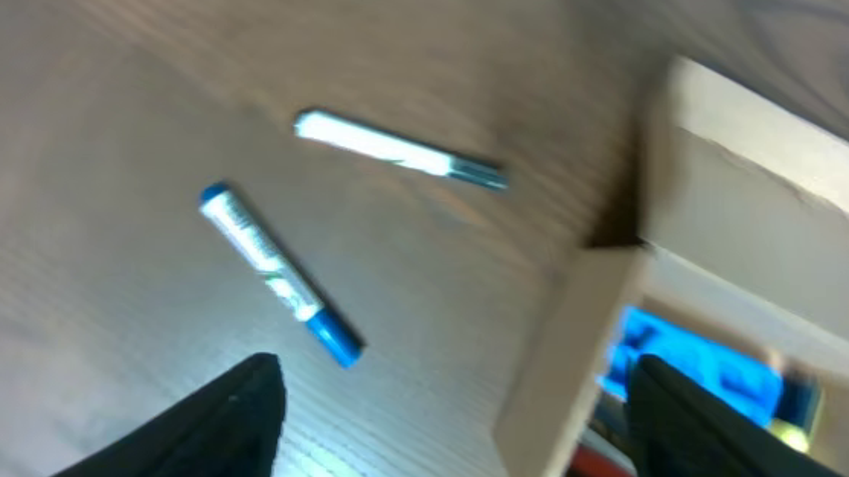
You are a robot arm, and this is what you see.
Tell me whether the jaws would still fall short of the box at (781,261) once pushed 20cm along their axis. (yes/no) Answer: No
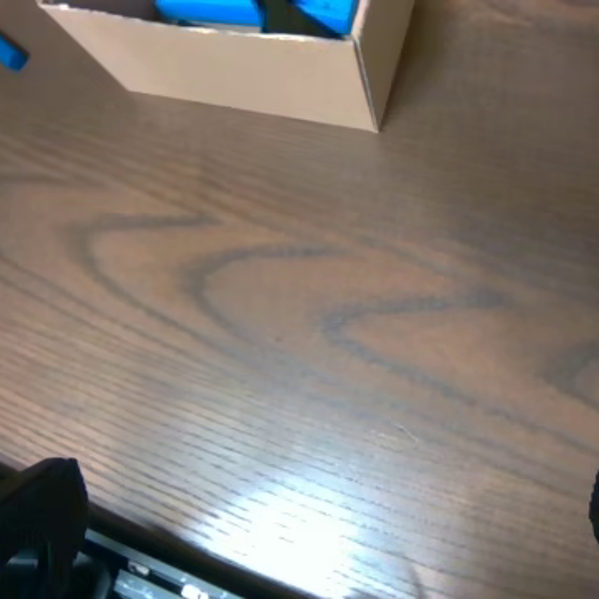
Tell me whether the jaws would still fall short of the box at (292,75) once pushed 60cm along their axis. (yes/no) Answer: No
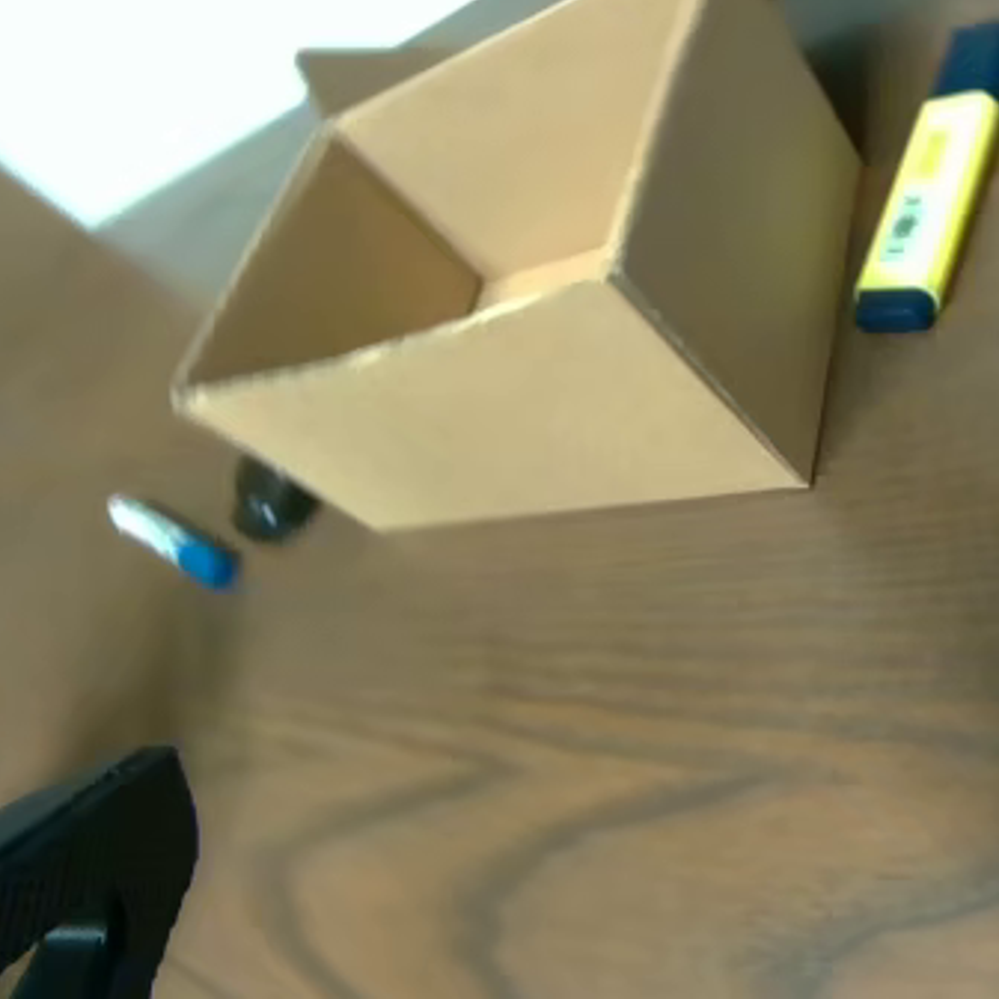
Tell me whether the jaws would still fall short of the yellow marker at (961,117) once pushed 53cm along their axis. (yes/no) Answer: No
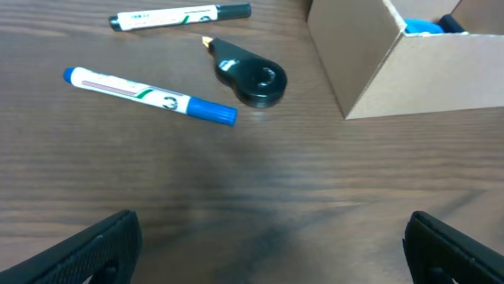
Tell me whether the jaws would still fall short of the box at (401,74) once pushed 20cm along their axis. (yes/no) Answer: No
